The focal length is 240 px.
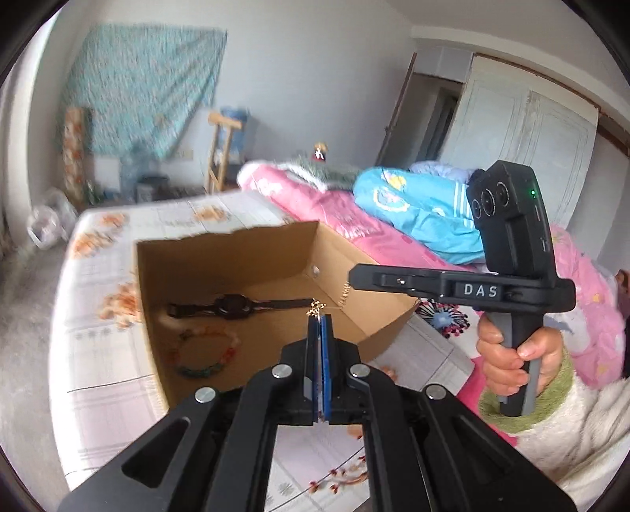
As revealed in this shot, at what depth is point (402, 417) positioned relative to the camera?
0.056m

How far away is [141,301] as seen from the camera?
17.1cm

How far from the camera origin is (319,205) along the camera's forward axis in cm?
71.2

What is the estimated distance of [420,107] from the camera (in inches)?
106.50

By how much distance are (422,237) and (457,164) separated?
2236 mm

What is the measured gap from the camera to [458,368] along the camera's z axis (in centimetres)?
31.2

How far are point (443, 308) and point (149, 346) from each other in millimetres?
478

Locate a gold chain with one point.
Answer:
(343, 295)

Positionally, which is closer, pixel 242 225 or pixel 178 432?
pixel 178 432

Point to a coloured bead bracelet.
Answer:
(204, 353)

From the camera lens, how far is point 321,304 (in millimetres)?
401

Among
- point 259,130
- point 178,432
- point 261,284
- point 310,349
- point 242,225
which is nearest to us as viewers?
point 178,432

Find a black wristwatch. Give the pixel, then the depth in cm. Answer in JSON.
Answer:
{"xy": [231, 306], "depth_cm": 32.7}

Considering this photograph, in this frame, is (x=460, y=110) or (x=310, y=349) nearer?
(x=310, y=349)

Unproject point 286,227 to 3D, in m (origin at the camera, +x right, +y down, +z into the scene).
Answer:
(-0.044, -0.044, 0.379)

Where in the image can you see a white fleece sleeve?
[567, 434]

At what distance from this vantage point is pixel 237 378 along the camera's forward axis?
0.249 meters

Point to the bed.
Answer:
(98, 354)

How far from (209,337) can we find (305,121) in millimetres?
2363

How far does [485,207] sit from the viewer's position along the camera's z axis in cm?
15.9

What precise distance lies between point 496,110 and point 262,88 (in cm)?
239.7

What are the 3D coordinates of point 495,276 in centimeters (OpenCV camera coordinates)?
(10.2, 1.0, 10.8)
